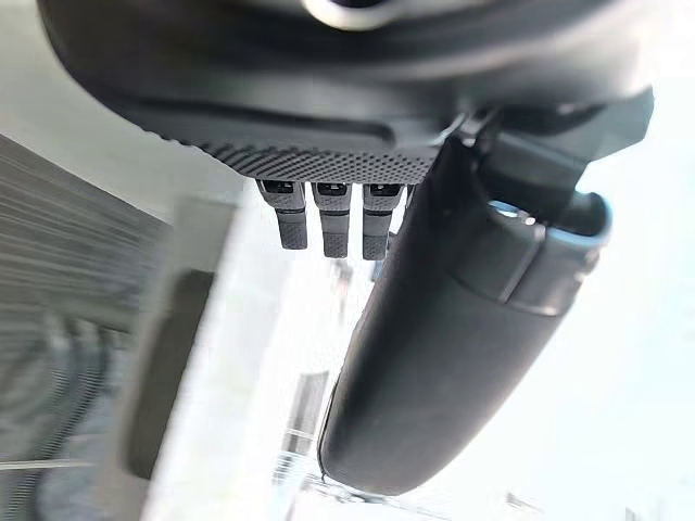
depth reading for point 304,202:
6in
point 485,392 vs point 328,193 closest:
Point 485,392
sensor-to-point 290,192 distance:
5in
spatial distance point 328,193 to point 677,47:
4in
